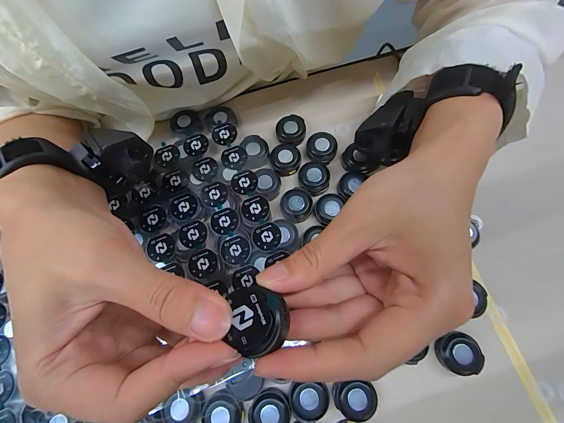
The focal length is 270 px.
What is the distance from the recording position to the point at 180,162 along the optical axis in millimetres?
253

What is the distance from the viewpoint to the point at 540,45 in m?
0.176

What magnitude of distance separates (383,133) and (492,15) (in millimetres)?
101

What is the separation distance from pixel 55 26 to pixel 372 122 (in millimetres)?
203

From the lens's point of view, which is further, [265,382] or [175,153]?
[175,153]

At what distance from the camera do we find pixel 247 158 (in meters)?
0.253

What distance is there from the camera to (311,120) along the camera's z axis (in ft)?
0.876

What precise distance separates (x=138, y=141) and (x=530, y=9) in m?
0.277

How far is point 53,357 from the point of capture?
10.8cm

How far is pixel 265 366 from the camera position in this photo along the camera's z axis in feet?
0.356

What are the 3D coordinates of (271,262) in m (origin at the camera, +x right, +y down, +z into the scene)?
(-0.009, 0.043, 0.224)

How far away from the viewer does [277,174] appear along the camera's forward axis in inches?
9.73

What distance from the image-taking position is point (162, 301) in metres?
0.108

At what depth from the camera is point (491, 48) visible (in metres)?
0.170

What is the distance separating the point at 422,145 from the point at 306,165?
0.376ft

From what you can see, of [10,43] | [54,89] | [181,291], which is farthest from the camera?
[54,89]

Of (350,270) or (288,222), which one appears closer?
(350,270)

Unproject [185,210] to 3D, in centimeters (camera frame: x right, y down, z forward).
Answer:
(-8.6, -0.1, 23.9)

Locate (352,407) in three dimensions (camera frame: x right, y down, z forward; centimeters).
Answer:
(5.1, 14.1, 19.3)

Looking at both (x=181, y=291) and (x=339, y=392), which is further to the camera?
(x=339, y=392)

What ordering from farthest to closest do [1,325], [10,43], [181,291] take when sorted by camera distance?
[1,325], [10,43], [181,291]

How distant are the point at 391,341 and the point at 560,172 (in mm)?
522

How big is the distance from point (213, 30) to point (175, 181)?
126 mm
